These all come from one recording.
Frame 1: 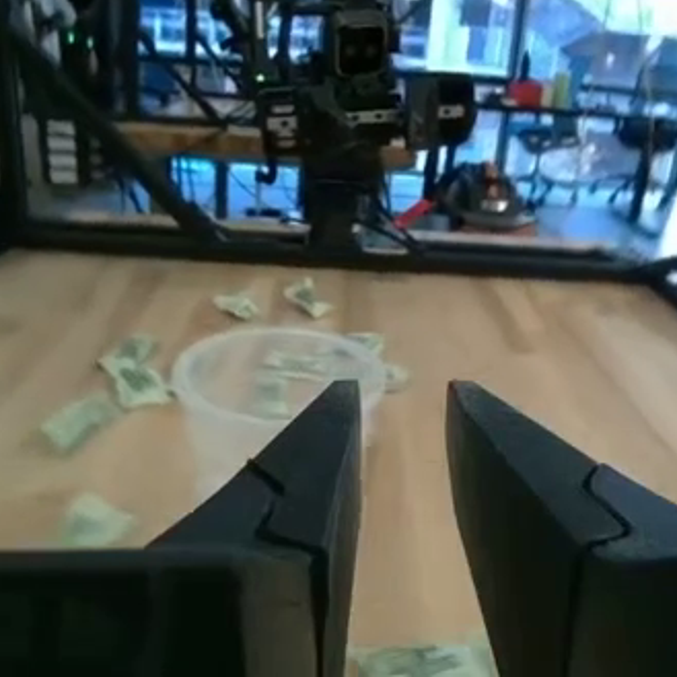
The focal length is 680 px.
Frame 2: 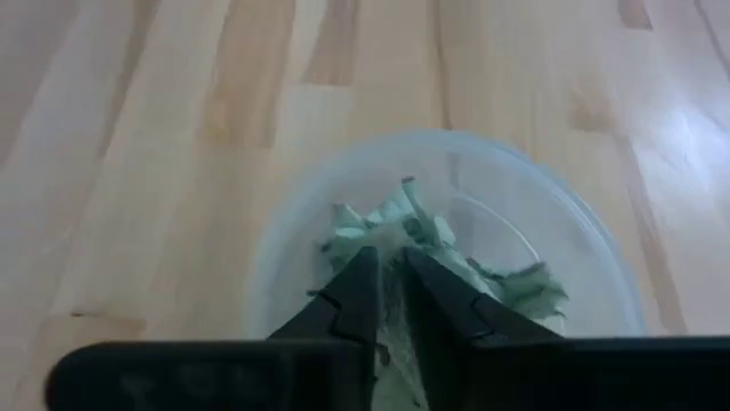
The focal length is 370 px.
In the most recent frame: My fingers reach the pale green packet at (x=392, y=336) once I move 0.002 metres to the left, 0.015 metres down and 0.012 metres back.
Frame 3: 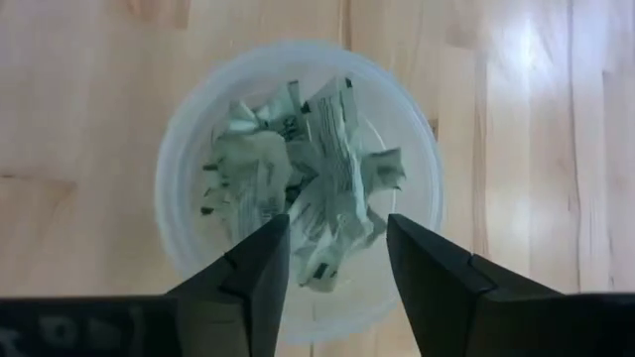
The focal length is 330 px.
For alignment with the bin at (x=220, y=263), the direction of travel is left.
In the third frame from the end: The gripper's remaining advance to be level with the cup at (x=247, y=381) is 0.239 metres.
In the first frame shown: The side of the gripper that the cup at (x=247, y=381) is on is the left.
